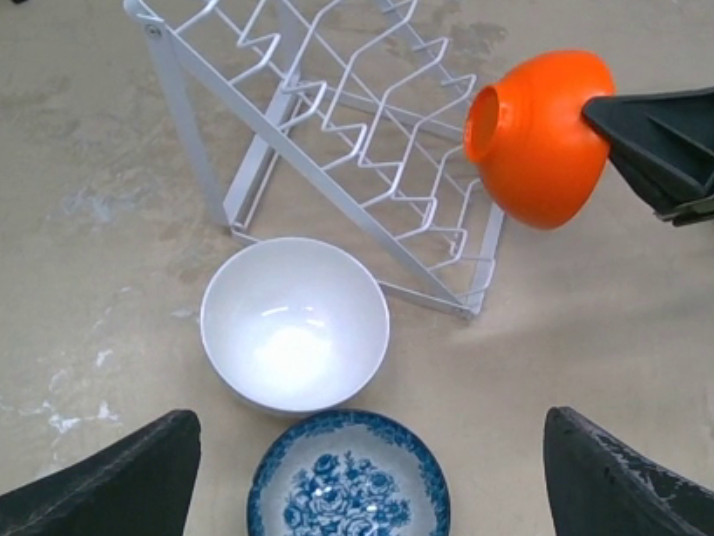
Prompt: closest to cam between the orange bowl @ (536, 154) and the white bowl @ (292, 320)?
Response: The orange bowl.

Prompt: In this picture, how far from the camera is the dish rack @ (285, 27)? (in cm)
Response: ~53.6 cm.

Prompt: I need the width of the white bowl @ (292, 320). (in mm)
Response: ~117 mm.

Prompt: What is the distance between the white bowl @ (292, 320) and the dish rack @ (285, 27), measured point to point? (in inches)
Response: ~9.5 in.

